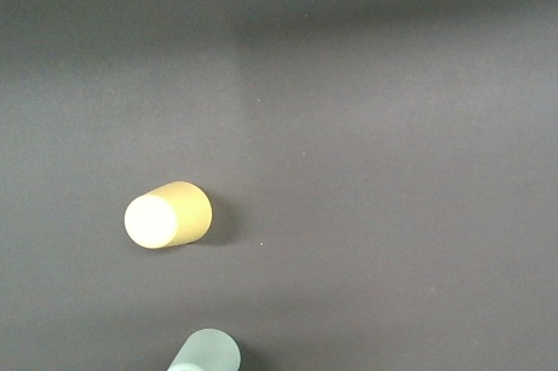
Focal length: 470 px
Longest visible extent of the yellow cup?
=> 100 mm.
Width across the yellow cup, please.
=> 65 mm.
